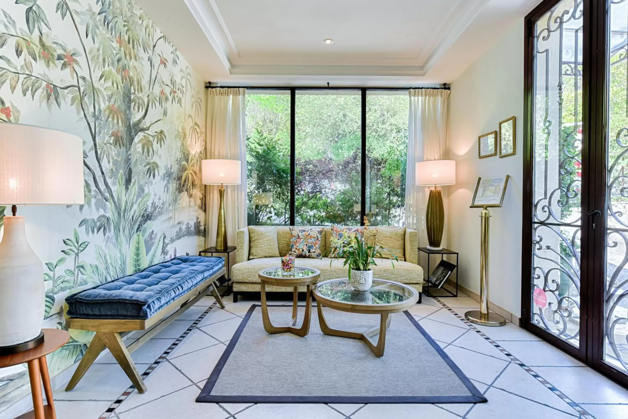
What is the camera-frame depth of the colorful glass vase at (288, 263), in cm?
289.1
